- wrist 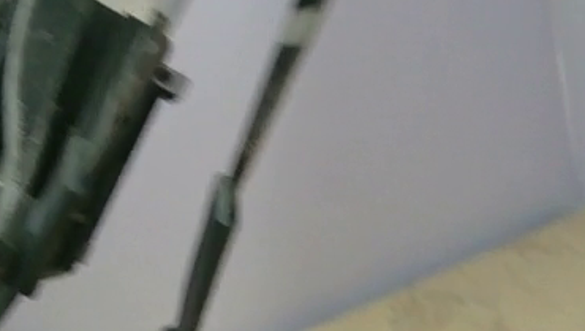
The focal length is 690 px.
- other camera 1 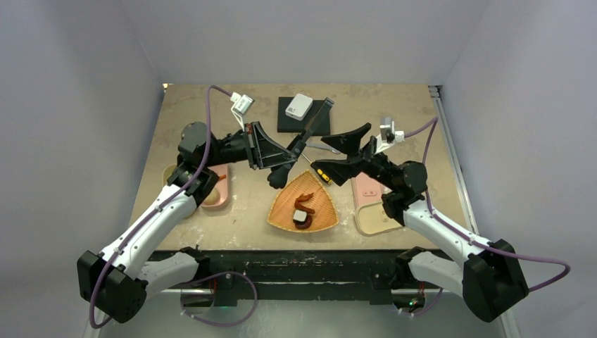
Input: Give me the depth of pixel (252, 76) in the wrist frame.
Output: About 0.787 meters
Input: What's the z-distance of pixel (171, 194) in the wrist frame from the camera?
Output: About 0.781 meters
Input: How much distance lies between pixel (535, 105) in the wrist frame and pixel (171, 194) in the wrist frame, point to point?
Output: About 0.473 meters
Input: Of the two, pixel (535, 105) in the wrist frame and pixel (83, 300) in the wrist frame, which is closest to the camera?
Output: Pixel (83, 300) in the wrist frame
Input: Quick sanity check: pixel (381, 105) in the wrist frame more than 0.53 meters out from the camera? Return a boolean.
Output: True
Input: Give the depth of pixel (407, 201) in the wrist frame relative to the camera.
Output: About 0.877 meters
